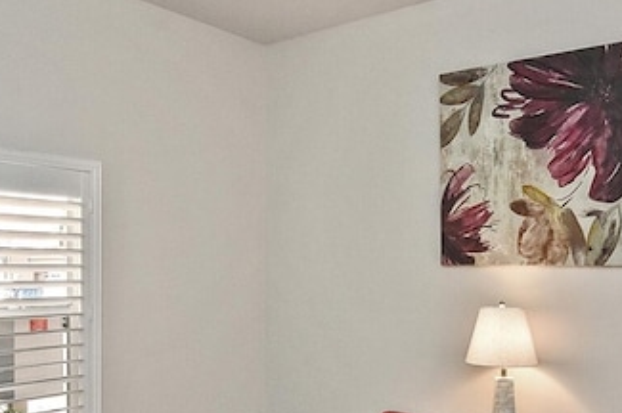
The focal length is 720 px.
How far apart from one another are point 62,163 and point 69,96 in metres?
0.34

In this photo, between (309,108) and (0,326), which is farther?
(309,108)

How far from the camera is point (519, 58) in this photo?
134 inches

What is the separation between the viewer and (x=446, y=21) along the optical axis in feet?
12.2

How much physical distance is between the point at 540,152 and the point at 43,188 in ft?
7.52

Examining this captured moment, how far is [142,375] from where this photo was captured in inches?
151

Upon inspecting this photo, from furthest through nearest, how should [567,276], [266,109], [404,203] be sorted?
[266,109]
[404,203]
[567,276]

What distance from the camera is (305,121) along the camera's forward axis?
4.35 m

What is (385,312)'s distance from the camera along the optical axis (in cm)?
386

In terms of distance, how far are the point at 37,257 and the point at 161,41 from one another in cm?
137

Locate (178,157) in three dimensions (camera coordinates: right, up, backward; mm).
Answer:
(-713, 260, -4101)

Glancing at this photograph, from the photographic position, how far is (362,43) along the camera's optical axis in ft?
13.4

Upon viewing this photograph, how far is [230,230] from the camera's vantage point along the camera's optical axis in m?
4.34

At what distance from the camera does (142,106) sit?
12.9 feet

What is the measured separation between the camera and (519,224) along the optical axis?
3316mm

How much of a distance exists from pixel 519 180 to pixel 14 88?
2.34 m

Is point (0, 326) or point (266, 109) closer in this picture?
point (0, 326)

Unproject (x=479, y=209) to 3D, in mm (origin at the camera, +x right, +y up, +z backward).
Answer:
(833, -13, -3469)

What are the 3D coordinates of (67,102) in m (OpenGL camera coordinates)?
(-1.14, 0.49, -3.63)

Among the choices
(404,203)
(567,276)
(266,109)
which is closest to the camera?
(567,276)

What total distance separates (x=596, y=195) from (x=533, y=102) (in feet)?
1.82

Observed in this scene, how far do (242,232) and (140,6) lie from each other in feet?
4.43

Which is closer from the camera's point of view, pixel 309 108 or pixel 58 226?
pixel 58 226
